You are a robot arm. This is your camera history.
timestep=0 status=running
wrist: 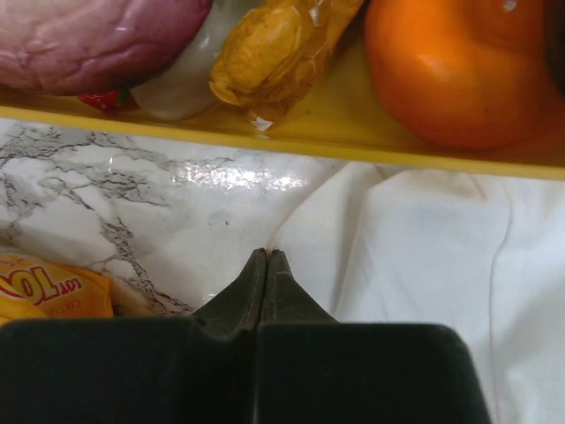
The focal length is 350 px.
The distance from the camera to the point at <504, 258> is 15.8 cm.
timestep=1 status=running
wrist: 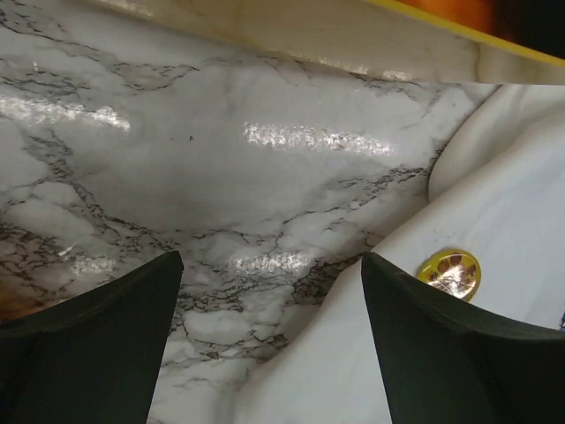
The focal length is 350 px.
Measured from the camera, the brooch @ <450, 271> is 20.9 cm away.
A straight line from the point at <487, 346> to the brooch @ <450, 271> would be 16.5 cm long.
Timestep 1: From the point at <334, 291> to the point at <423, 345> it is 12.0 cm.
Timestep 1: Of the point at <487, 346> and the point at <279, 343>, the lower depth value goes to the point at <487, 346>.
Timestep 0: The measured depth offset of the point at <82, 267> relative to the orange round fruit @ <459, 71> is 9.0 cm.
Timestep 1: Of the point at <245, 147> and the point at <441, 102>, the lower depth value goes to the point at <245, 147>.
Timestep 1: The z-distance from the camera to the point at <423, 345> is 8.5 cm.
